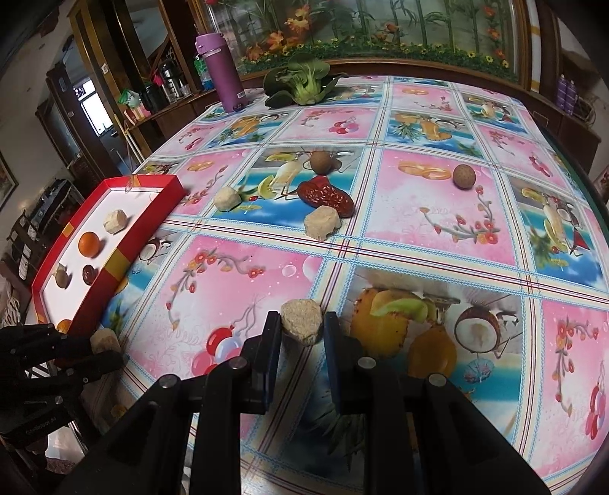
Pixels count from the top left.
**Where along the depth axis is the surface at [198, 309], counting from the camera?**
Maybe 14.8 cm.

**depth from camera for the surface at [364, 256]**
It's 14.6 cm away.

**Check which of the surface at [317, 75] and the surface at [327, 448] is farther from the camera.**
Probably the surface at [317, 75].

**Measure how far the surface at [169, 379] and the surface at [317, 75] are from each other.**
I'd say 44.3 cm.

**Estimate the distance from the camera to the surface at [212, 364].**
Roughly 12.1 cm from the viewpoint.

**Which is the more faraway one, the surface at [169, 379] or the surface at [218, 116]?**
The surface at [218, 116] is farther.

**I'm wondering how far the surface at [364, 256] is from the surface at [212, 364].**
Roughly 11.6 cm.

